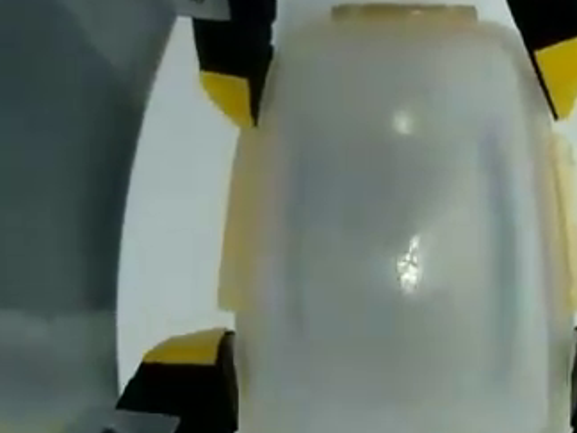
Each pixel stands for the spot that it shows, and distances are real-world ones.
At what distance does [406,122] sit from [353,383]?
10.7 centimetres

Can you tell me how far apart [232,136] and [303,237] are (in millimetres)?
101

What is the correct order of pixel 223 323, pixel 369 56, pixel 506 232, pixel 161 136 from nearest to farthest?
pixel 506 232 < pixel 369 56 < pixel 223 323 < pixel 161 136

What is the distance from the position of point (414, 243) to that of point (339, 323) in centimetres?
4.2

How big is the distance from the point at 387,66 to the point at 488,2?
0.424 ft

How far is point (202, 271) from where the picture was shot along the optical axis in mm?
207

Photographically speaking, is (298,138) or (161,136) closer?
(298,138)

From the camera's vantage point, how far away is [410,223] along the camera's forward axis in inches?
5.51

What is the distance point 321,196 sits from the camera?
0.149m

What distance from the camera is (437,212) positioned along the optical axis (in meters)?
0.138

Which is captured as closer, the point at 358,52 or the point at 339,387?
the point at 339,387

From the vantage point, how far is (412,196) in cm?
14.2

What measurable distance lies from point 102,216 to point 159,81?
0.103 meters

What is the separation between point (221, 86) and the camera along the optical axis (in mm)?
128

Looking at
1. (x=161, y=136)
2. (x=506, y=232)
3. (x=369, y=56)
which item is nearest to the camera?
(x=506, y=232)

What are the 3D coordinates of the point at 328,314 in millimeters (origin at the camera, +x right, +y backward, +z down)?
(14, -140, 37)

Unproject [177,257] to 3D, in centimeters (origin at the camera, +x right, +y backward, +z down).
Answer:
(-6.6, -21.4, 2.5)

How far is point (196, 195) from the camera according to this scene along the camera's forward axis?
220 millimetres

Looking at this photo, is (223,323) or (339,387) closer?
(339,387)

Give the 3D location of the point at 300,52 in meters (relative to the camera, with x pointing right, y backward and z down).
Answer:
(0.003, -0.161, -0.074)

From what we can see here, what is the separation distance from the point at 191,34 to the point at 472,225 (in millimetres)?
237

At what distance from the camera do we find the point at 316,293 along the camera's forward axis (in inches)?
5.63

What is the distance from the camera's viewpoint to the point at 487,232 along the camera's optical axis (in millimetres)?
131
